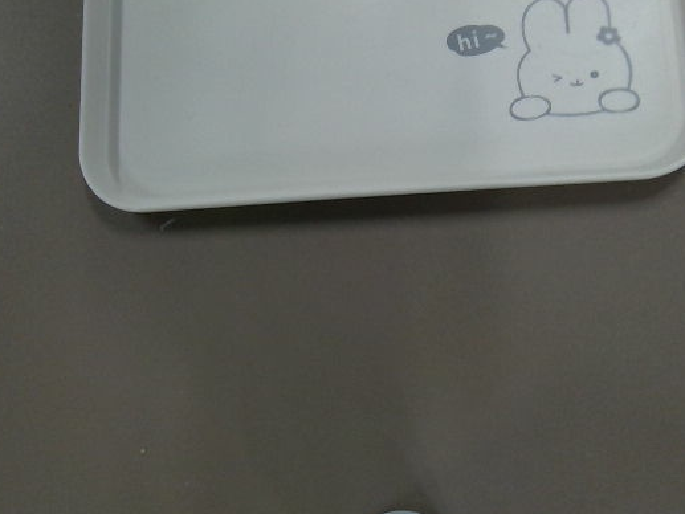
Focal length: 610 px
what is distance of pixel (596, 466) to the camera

26.7 cm

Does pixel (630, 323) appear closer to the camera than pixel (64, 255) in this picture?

yes

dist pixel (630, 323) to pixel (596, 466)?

6.6 cm

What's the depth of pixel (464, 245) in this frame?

29.1 cm

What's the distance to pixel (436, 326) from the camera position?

28.8 cm

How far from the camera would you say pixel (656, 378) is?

26.8 cm

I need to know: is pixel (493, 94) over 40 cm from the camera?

no

